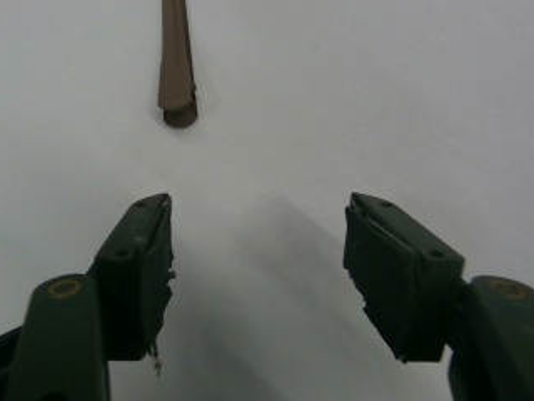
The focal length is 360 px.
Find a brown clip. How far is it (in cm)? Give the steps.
Pixel: (176, 64)
Endpoints: (160, 65), (190, 63)
Size in the image = √((190 - 160)² + (65 - 63)²) = 30 px
True size ≈ 1.1 cm
Distance from the camera = focal length × true size / size in the image = 360 × 1.1 / 30 = 13.2 cm
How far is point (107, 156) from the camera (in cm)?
14.5
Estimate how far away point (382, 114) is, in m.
0.140
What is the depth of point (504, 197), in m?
0.134
